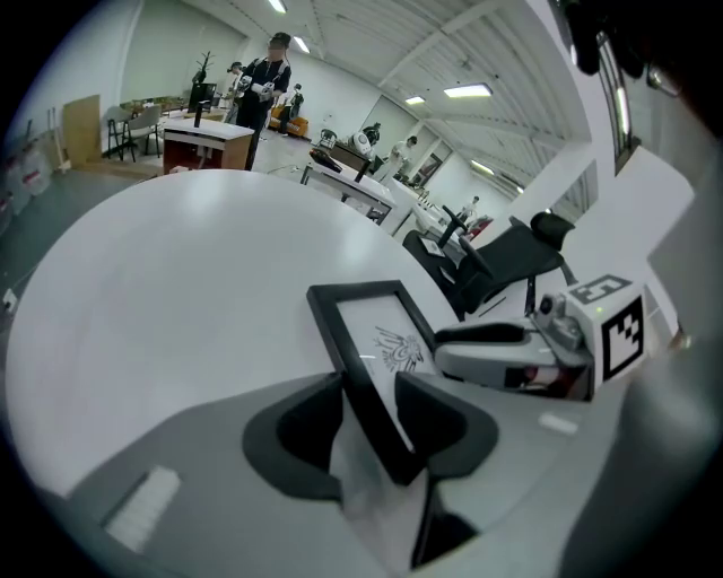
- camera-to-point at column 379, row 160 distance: 3963 mm
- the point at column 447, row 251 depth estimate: 1640 mm
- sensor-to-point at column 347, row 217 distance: 286 mm
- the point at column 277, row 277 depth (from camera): 144 mm
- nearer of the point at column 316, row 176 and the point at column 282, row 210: The point at column 282, row 210
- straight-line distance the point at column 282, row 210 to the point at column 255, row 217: 43 mm
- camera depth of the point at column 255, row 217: 170 mm
